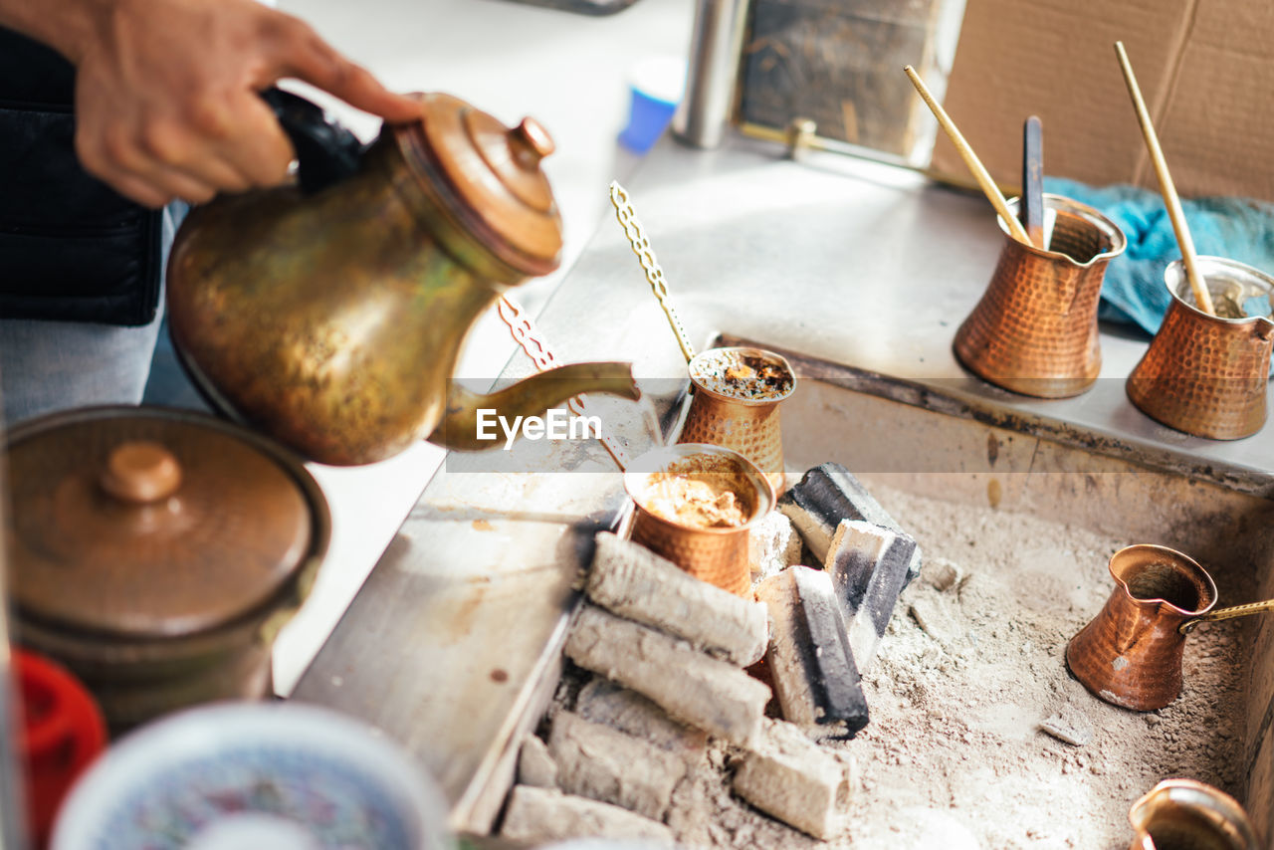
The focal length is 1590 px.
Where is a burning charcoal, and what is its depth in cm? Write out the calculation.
Position in the image: (670, 674)
Endpoints: (573, 628), (759, 721)
Size in the image = √((759 − 573)² + (721 − 628)²) = 208 px
Real size ≈ 10.4 cm
Distance = focal length × real size / size in the image = 1590 × 10.4 / 208 = 79.5 cm
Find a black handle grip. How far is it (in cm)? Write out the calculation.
Position in the image: (315, 140)
Endpoints: (274, 88), (342, 178)
Size in the image = √((342 − 274)² + (178 − 88)²) = 113 px
Real size ≈ 5.0 cm
Distance = focal length × real size / size in the image = 1590 × 5.0 / 113 = 70.4 cm
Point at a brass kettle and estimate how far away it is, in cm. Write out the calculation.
Position in the image: (369, 285)
Endpoints: (186, 368), (553, 200)
Size in the image = √((553 − 186)² + (368 − 200)²) = 404 px
Real size ≈ 17.8 cm
Distance = focal length × real size / size in the image = 1590 × 17.8 / 404 = 70.1 cm
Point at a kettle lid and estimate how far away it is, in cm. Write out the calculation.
Position in the image: (488, 178)
Endpoints: (417, 96), (559, 263)
Size in the image = √((559 − 417)² + (263 − 96)²) = 219 px
Real size ≈ 9.6 cm
Distance = focal length × real size / size in the image = 1590 × 9.6 / 219 = 69.7 cm
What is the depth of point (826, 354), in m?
1.12
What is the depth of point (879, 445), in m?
1.14
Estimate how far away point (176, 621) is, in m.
0.60
